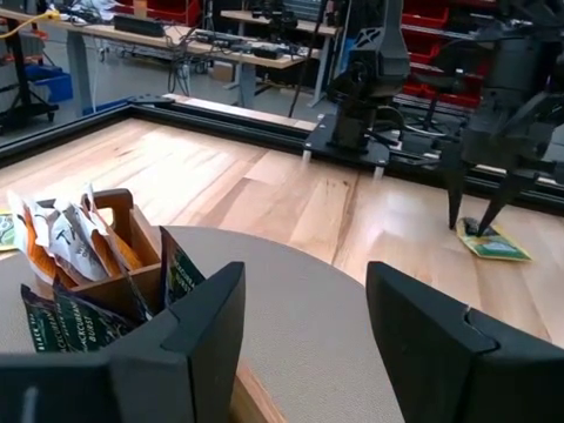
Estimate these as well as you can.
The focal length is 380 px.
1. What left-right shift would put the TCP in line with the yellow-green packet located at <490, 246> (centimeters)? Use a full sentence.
The lateral offset of the yellow-green packet located at <490, 246> from the gripper fingertips is 22.5 cm to the right.
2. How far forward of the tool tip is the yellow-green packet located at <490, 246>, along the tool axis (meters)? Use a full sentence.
Looking down the gripper's axis, the fingertips are behind the yellow-green packet located at <490, 246> by 0.280 m.
